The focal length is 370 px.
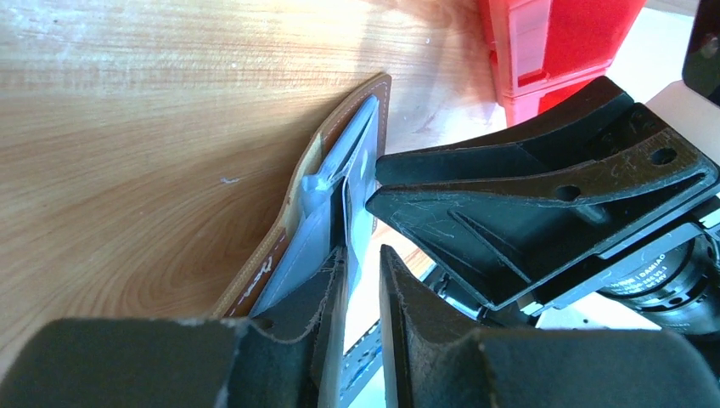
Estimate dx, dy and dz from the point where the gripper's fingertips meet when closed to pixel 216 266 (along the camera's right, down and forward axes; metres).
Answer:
(-0.051, 0.003, -0.023)

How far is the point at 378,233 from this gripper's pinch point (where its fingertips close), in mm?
105

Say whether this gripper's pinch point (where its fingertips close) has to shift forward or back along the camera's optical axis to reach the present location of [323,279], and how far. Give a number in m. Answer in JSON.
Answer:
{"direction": "back", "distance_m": 0.046}

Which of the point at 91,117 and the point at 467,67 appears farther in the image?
the point at 467,67

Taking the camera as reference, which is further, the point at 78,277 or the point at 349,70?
the point at 349,70

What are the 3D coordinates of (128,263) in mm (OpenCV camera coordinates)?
(-63, 15, 97)

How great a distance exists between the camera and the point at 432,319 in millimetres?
76

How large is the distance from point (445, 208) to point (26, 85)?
0.135m

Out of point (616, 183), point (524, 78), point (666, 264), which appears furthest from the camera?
point (524, 78)

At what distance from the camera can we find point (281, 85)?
11.5 centimetres

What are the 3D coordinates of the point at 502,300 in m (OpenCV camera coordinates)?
(0.064, 0.044, 0.172)

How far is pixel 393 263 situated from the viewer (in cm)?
11.9

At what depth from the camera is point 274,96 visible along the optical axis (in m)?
0.114

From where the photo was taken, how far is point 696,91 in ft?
0.519

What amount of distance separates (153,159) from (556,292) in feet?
0.553

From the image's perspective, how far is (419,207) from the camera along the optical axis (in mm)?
161

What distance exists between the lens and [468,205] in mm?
156

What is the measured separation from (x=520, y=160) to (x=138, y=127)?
160 mm

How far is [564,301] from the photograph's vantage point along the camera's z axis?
0.171 meters

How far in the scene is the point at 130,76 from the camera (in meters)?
0.077

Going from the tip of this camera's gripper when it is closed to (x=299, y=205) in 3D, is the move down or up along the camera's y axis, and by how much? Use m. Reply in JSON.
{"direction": "up", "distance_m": 0.018}

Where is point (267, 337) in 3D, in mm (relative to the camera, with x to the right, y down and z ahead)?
(-11, 14, 39)

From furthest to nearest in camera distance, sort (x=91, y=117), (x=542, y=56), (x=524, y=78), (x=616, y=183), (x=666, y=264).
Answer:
(x=524, y=78)
(x=542, y=56)
(x=666, y=264)
(x=616, y=183)
(x=91, y=117)

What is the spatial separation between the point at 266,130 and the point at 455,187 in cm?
8.1

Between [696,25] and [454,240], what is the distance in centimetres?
13.5

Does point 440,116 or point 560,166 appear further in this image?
point 440,116
